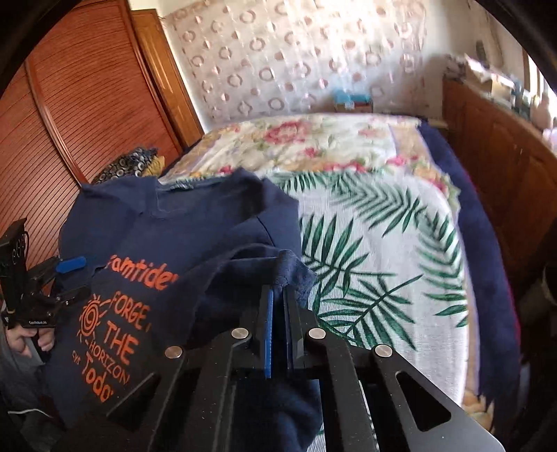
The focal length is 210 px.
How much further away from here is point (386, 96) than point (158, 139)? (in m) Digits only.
0.24
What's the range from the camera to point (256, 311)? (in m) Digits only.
0.09
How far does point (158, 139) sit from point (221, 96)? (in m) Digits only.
0.96
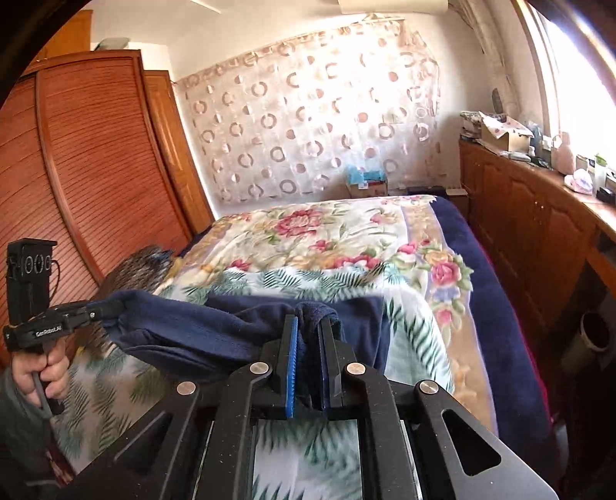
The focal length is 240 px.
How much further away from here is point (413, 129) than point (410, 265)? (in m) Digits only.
0.73
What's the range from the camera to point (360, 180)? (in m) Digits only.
1.75
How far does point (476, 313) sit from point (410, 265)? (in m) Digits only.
0.31
